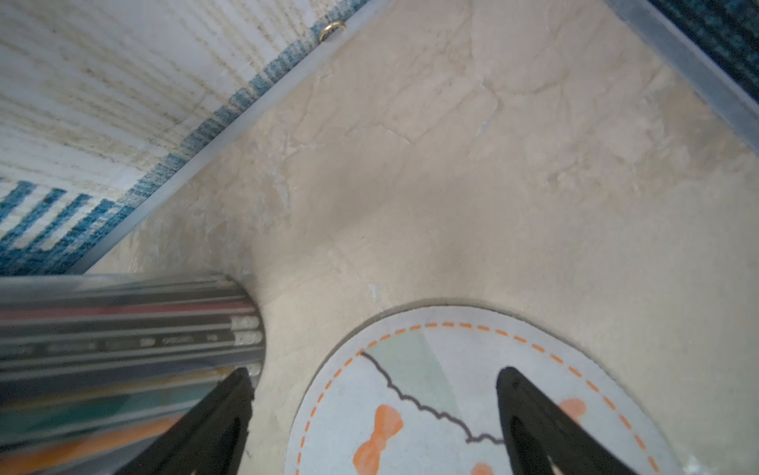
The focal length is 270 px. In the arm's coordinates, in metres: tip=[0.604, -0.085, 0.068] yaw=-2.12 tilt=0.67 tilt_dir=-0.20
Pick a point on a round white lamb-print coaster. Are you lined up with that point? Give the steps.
Round white lamb-print coaster: at (399, 409)
Spot straight below the gripper: (399, 354)
Offset right in the picture ~ 0.000 m
Offset up in the picture ~ -0.026 m
Picture right, in the arm's axes = (cos(yaw), sin(yaw)) = (cos(-2.12), sin(-2.12)) = (-0.522, -0.853)
Picture up, in the arm's axes = (-sin(yaw), cos(yaw)) = (0.853, -0.522)
Move = offset right * picture right + offset up * picture up = 0.000 * (-0.522, -0.853) + (-0.026) * (0.853, -0.522) = (-0.022, 0.014) m
New position = tip + move = (0.604, -0.085) + (-0.022, 0.014) = (0.582, -0.071) m
Distance to move = sqrt((-0.022)**2 + 0.014**2) = 0.026 m
Lined up (within 0.02 m)? 0.026 >= 0.02, so no
